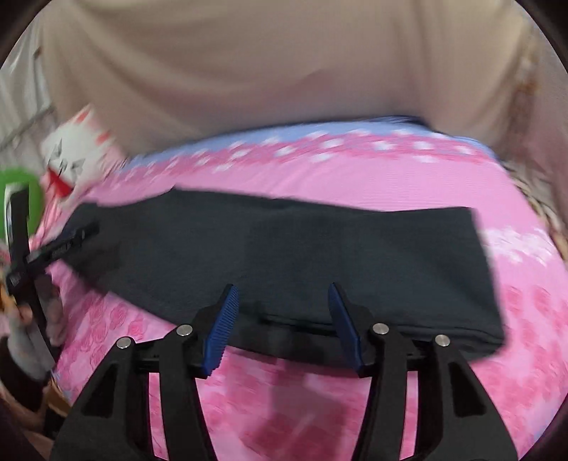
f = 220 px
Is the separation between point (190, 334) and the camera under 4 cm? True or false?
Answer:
false
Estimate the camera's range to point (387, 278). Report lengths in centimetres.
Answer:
Roughly 17.0 cm.
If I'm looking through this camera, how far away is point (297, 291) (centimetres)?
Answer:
It's roughly 17.8 cm from the lens.
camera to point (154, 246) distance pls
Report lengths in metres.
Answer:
Looks like 0.253 m.
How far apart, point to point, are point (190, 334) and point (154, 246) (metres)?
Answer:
Best guess: 0.226 m.
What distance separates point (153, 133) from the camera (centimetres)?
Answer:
I'd estimate 58.5 cm.
